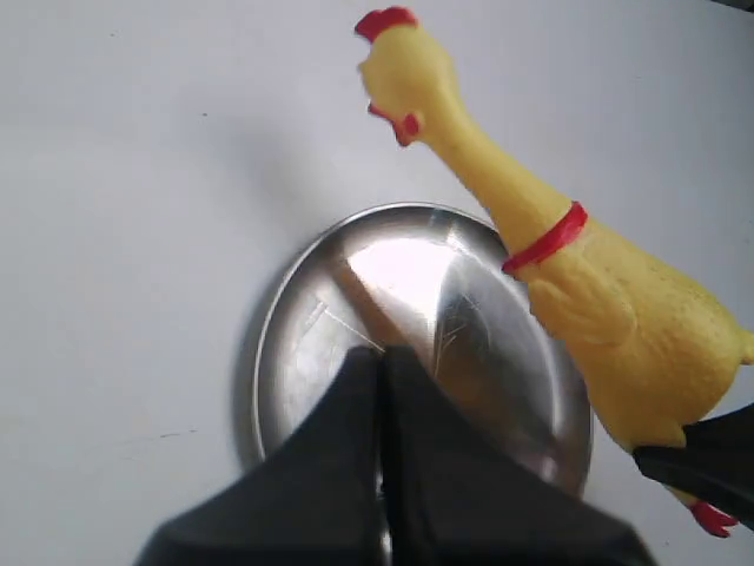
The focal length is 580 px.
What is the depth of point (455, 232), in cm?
42.1
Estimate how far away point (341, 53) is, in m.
0.433
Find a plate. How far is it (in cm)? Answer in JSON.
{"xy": [404, 274], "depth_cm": 40.1}
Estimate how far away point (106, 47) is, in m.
0.367
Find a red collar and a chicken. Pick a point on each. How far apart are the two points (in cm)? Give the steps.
Red collar: at (569, 226), depth: about 22.9 cm
Chicken: at (657, 350), depth: about 21.8 cm
Difference across the image: about 5.5 cm
Depth difference = 22.9 - 21.8 = 1.1 cm
Distance = sqrt(difference across the image^2 + depth difference^2) = sqrt(5.5^2 + 1.1^2) = 5.6 cm
